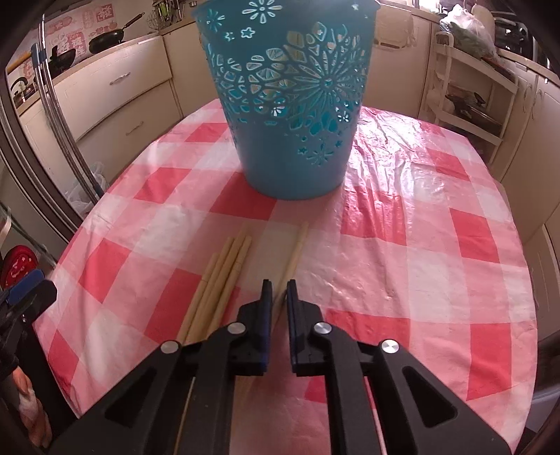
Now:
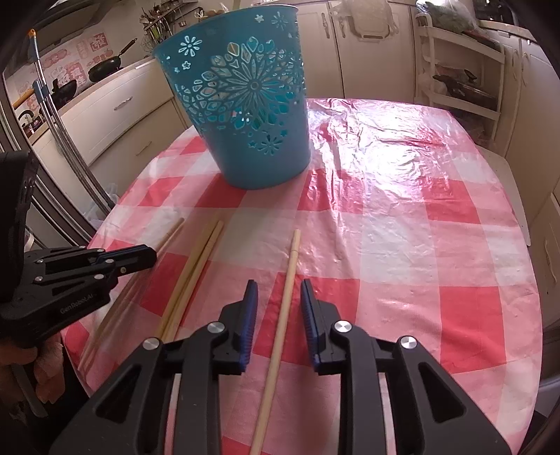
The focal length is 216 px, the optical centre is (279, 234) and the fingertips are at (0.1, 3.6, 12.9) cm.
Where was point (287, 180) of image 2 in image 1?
[323, 194]
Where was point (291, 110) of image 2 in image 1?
[352, 119]
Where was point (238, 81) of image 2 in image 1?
[312, 72]
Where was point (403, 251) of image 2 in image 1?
[443, 289]
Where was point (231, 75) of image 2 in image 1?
[306, 62]
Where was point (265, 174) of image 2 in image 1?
[304, 185]
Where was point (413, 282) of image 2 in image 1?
[451, 321]
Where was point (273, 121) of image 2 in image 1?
[333, 129]
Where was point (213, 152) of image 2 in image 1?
[242, 149]
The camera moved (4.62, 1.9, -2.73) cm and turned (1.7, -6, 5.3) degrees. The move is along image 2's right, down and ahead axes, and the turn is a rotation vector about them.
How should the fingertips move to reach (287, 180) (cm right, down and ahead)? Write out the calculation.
Same point in image 1: (323, 194)
Lens distortion: small
Corrected for the turn = (323, 194) rotated by (-1.7, 6, -5.3) degrees = (343, 195)
Disparity in x = 343 − 287 = 56 px
Pixels from centre = 343 − 279 = 64 px
Depth = (focal length × move right − pixels from centre × move ahead) ÷ disparity = (216 × 4.62 − 64 × (-2.73)) ÷ 56 = (997.92 − (-174.72)) ÷ 56 = 1172.64 ÷ 56 = 20.9 cm
Right of the camera = (x − centre x) × depth ÷ focal length = (287 − 279) × 20.9 ÷ 216 = 0.8 cm
Down from the camera = (y − centre y) × depth ÷ focal length = (180 − 234) × 20.9 ÷ 216 = -5.2 cm
From the fingertips = (right, down, depth) − fingertips = (0.8, -5.2, 20.9) − (0.1, 3.6, 12.9) = (0.7, -8.8, 8.0) cm
Between the fingers? no
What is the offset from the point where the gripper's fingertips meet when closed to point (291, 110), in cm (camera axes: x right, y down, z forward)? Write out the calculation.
Same point in image 1: (352, 119)
Lens distortion: too large to triangulate
Depth ≈ 15.2 cm
Right of the camera ≈ 0.9 cm
Down from the camera ≈ -9.9 cm
From the fingertips = (right, down, depth) − fingertips = (0.9, -9.9, 15.2) − (0.1, 3.6, 12.9) = (0.8, -13.5, 2.3) cm
Between the fingers? no
